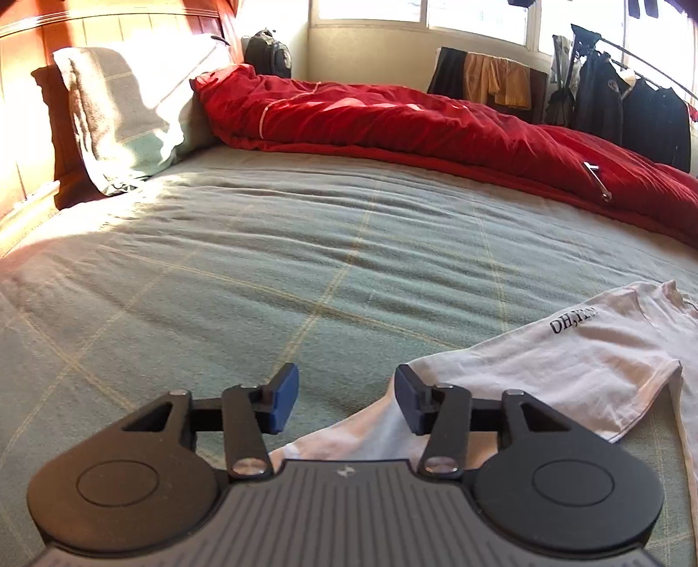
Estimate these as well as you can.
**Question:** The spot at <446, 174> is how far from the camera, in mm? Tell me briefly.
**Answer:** Seen from the camera, the spot at <446, 174> lies at a depth of 610 mm.

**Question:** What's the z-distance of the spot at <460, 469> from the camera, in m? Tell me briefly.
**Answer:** The range from the camera to the spot at <460, 469> is 0.056 m.

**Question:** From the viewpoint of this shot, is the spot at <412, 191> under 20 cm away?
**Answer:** No.

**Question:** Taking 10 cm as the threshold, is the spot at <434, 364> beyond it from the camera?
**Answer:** Yes.

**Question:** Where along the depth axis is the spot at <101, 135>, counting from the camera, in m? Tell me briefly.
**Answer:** From where the picture was taken, the spot at <101, 135> is about 0.462 m away.

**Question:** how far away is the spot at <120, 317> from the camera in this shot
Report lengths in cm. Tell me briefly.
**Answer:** Looking through the camera, the spot at <120, 317> is about 24.2 cm away.

